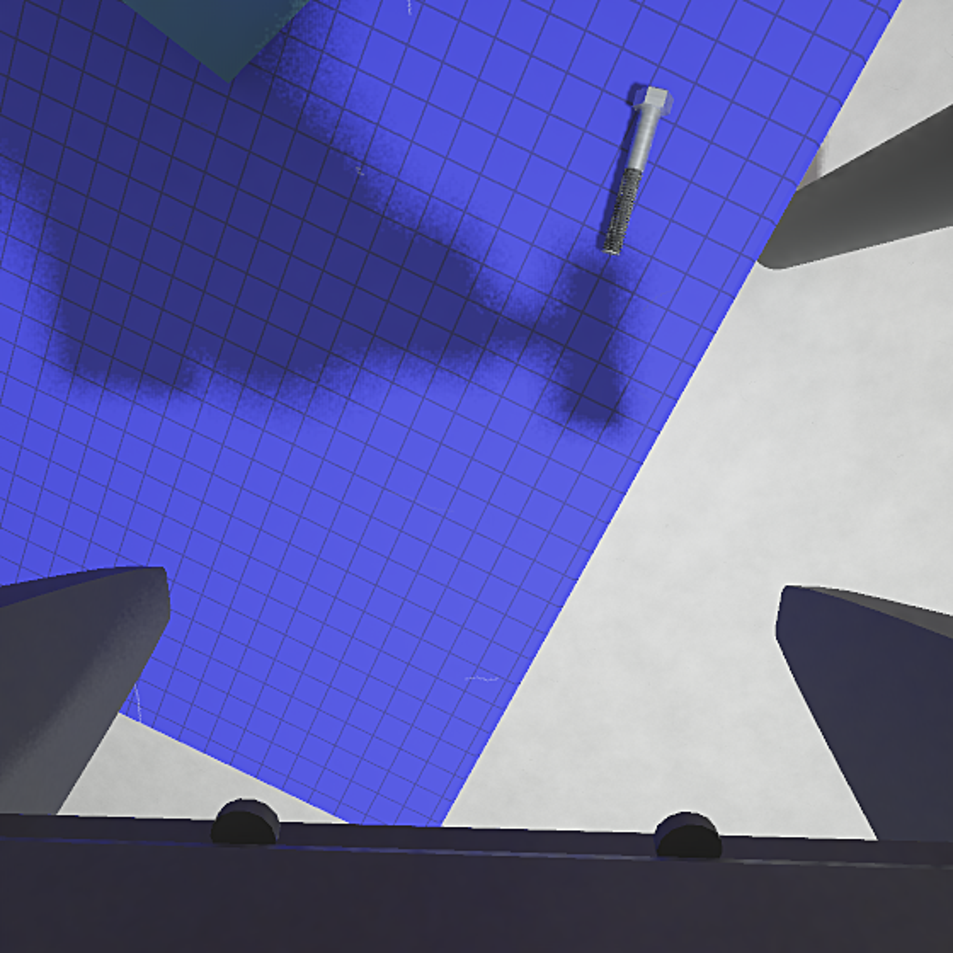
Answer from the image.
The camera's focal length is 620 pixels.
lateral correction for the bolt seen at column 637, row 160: right
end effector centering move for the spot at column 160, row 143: 3.3 inches left; 3.5 inches up
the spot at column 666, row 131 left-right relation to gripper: right
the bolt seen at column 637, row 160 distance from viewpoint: 5.8 inches
